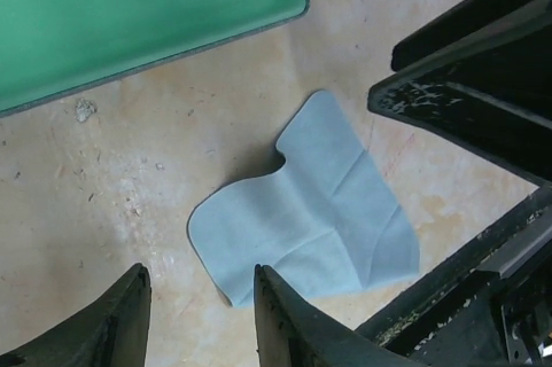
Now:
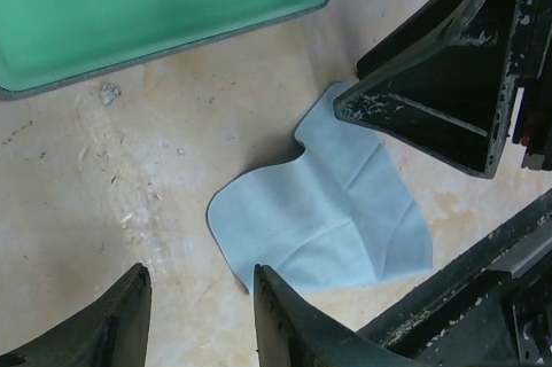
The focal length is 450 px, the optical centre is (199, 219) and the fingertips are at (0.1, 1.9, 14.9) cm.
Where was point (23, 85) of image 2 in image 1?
out of view
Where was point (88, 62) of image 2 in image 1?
[62, 81]
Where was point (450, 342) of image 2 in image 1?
[438, 345]
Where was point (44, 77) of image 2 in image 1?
[16, 98]
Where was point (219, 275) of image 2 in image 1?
[202, 289]
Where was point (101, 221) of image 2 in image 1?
[79, 239]
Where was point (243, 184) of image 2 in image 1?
[224, 196]
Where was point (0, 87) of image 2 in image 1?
out of view
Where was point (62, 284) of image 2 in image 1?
[40, 304]
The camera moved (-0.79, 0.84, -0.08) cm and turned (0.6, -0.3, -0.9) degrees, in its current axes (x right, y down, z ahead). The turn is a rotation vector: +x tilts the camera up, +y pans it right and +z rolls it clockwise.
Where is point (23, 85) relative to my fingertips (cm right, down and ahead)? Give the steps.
Same point in image 1: out of view, so can't triangulate
Depth by eye ≈ 14.6 cm
Right of the camera = (x − centre x) × depth / focal length = (23 − 199) × 14.6 / 450 = -5.7 cm
Down from the camera = (y − centre y) × depth / focal length = (85 − 219) × 14.6 / 450 = -4.3 cm
Offset = (right, down, depth) − fingertips = (-5.7, -4.3, 14.6) − (0.1, 1.9, 14.9) = (-5.8, -6.2, -0.3) cm
Between the fingers? no
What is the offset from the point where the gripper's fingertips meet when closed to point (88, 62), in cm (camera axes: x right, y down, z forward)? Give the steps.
Same point in image 1: (62, 81)
Lens distortion: small
Corrected for the turn = (62, 81) rotated by (-0.6, 0.3, 0.9) degrees = (67, 84)
Parallax in y = 84 − 62 = 22 px
Pixels from centre = 84 − 219 = -135 px
Depth = (focal length × move down − pixels from centre × move ahead) / parallax = (450 × 0.84 − (-135) × (-0.08)) / 22 = (378 − 10.8) / 22 = 367.2 / 22 = 16.7 cm
Right of the camera = (x − centre x) × depth / focal length = (88 − 199) × 16.7 / 450 = -4.1 cm
Down from the camera = (y − centre y) × depth / focal length = (62 − 219) × 16.7 / 450 = -5.8 cm
Offset = (right, down, depth) − fingertips = (-4.1, -5.8, 16.7) − (0.1, 1.9, 14.9) = (-4.2, -7.7, 1.8) cm
Between the fingers? no
